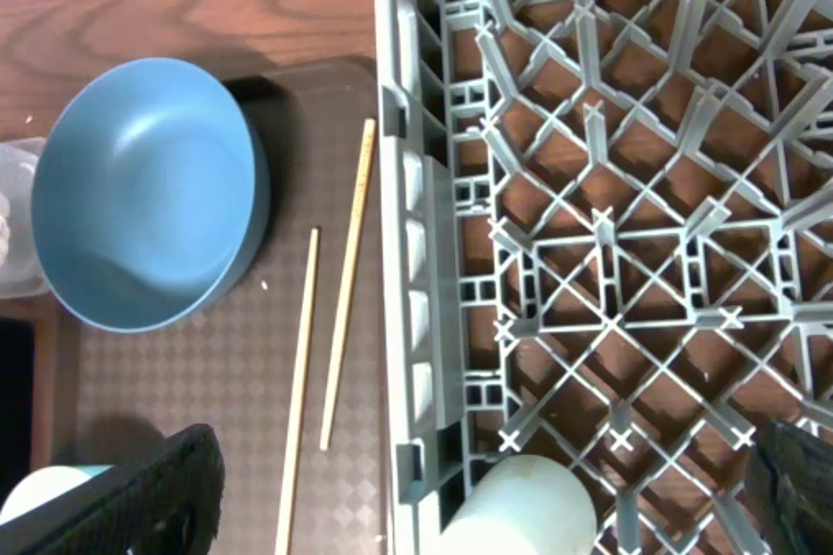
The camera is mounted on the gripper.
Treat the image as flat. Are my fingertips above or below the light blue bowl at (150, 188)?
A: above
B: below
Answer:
B
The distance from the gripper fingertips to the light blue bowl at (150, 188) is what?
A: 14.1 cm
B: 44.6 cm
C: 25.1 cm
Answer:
B
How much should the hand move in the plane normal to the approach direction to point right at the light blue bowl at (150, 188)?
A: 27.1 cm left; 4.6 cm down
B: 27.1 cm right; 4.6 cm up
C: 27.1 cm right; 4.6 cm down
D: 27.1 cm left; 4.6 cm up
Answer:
A
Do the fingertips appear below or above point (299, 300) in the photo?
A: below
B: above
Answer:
A
